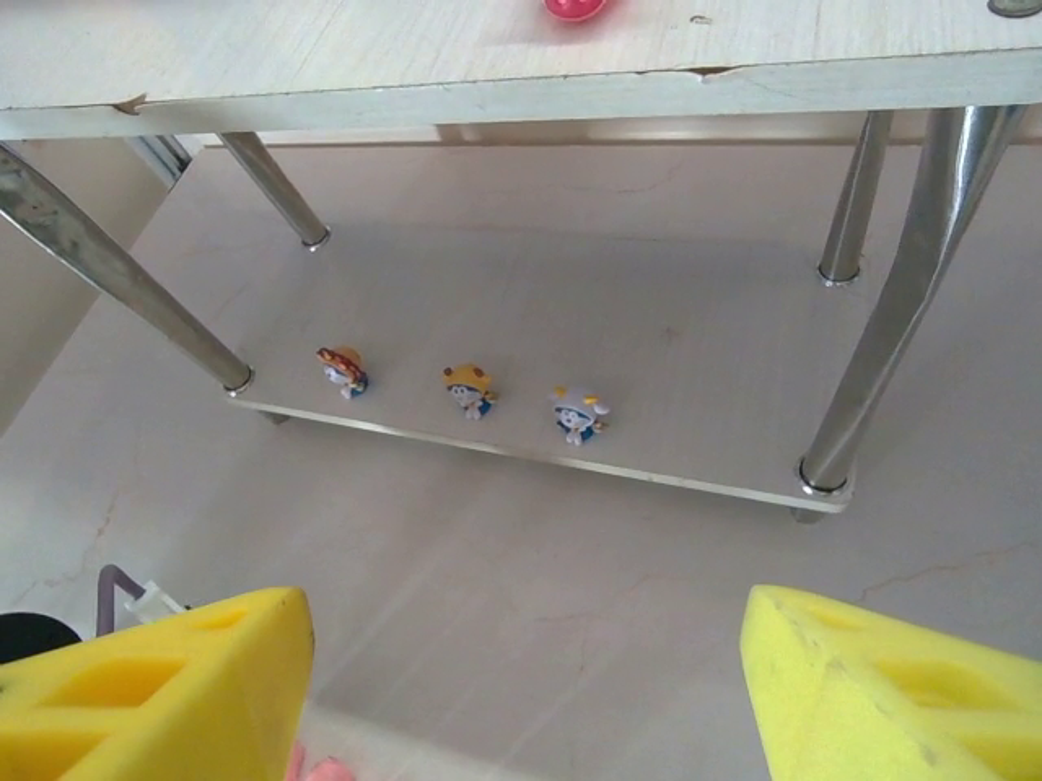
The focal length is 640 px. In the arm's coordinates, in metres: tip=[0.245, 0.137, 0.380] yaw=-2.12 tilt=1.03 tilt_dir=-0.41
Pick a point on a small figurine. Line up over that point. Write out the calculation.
Small figurine: at (468, 383)
Spot straight below the gripper: (655, 740)
Error right in the picture ≈ -0.102 m
Error up in the picture ≈ 0.214 m
Picture right, in the arm's axes = (cos(yaw), sin(yaw)) = (cos(-2.12), sin(-2.12)) = (-0.522, -0.853)
Picture up, in the arm's axes = (-sin(yaw), cos(yaw)) = (0.853, -0.522)
Move = error right × picture right + error up × picture up = -0.102 × (-0.522, -0.853) + 0.214 × (0.853, -0.522) = (0.236, -0.025) m
Target = tip + move = (0.245, 0.137) + (0.236, -0.025) = (0.481, 0.112) m
Length of the move = √(0.236² + (-0.025)²) = 0.237 m
Lined up before the move (within 0.02 m)? 0.237 ≥ 0.02, so no
